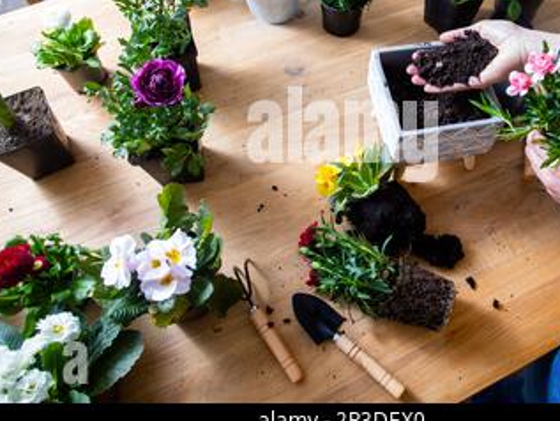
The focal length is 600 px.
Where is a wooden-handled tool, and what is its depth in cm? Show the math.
Position in the image: (267, 328)
Opposite edges: (235, 267), (297, 382)
Apparent size = √((297 − 235)² + (382 − 267)²) = 131 px
Actual size ≈ 16.6 cm
Distance from the camera = focal length × actual size / apparent size = 600 × 16.6 / 131 = 76.0 cm
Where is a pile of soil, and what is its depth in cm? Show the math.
Position in the image: (456, 61)
Opposite edges: (419, 73), (495, 48)
Apparent size = √((495 − 419)² + (73 − 48)²) = 80 px
Actual size ≈ 12.0 cm
Distance from the camera = focal length × actual size / apparent size = 600 × 12.0 / 80 = 90.0 cm
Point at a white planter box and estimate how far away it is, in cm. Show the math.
Position in the image: (424, 137)
Opposite edges: (368, 73), (469, 156)
Apparent size = √((469 − 368)² + (156 − 73)²) = 131 px
Actual size ≈ 18.8 cm
Distance from the camera = focal length × actual size / apparent size = 600 × 18.8 / 131 = 86.1 cm
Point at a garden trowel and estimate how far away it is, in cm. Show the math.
Position in the image: (331, 331)
Opposite edges: (294, 296), (401, 395)
Apparent size = √((401 − 294)² + (395 − 296)²) = 146 px
Actual size ≈ 19.1 cm
Distance from the camera = focal length × actual size / apparent size = 600 × 19.1 / 146 = 78.5 cm
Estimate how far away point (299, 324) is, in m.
0.794
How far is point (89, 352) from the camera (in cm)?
71.0
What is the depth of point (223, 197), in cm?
90.0
